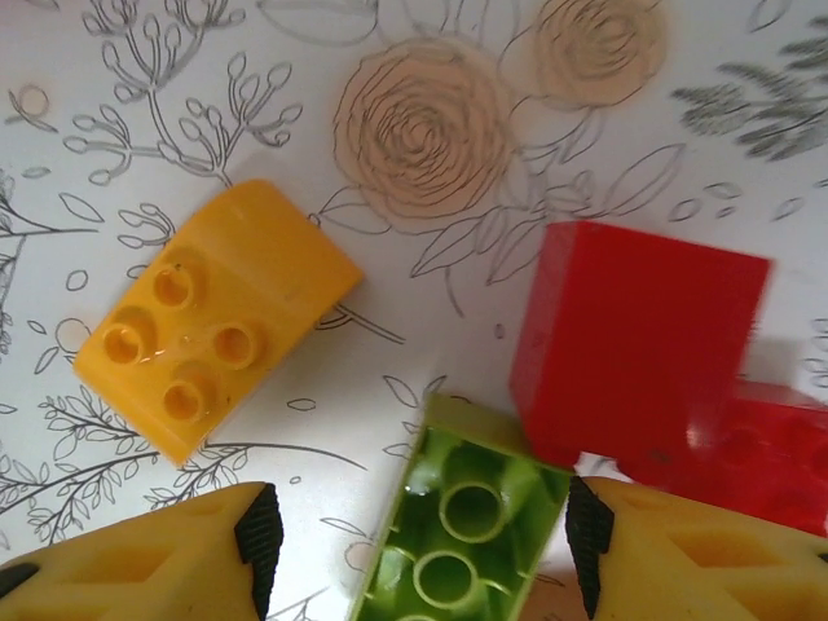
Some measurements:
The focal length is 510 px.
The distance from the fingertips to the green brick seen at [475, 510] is 1.6 centimetres.
